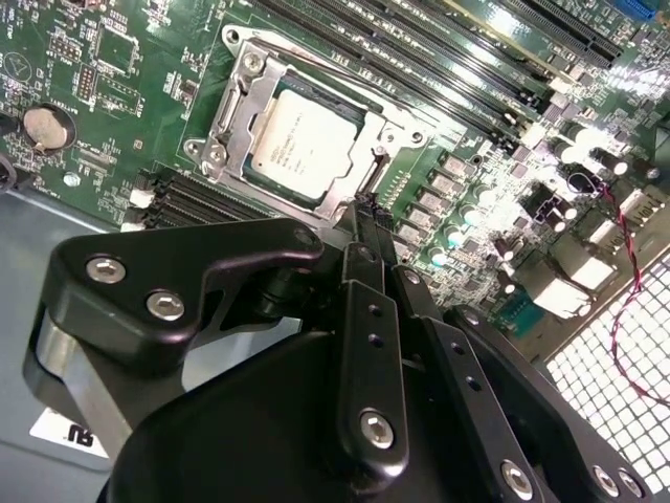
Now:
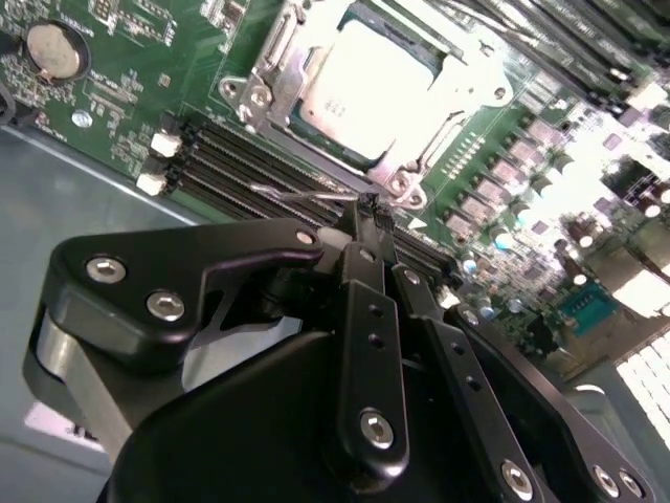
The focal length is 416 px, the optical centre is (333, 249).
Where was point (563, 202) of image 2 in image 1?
[487, 223]
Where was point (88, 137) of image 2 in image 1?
[78, 194]
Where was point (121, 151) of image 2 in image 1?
[107, 203]
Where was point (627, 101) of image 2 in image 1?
[520, 138]
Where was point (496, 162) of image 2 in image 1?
[422, 194]
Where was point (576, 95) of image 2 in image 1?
[482, 135]
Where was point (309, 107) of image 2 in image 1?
[258, 160]
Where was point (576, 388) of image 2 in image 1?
hidden
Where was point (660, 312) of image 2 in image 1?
[576, 313]
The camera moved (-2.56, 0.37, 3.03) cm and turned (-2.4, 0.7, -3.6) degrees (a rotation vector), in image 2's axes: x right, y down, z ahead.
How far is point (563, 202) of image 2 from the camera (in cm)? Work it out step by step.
Same point in image 1: (487, 223)
Lens distortion: small
Corrected for the turn = (487, 223) rotated by (2.4, -0.7, 3.6) degrees = (484, 215)
Parallax in x = 484 − 563 = -79 px
Pixels from centre = 484 − 333 = 151 px
Depth = (focal length × move right − pixels from centre × move ahead) / parallax = (416 × (-2.56) − 151 × 3.03) / (-79) = (-1064.96 − 457.53) / (-79) = -1522.49 / (-79) = 19.3 cm
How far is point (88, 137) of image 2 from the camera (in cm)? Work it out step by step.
Same point in image 1: (78, 194)
Lens distortion: small
Corrected for the turn = (78, 194) rotated by (2.4, -0.7, 3.6) degrees = (74, 159)
Parallax in y = 159 − 137 = 22 px
Pixels from centre = 159 − 249 = -90 px
Depth = (focal length × move down − pixels from centre × move ahead) / parallax = (416 × 0.37 − (-90) × 3.03) / 22 = (153.92 − (-272.7)) / 22 = 426.62 / 22 = 19.4 cm
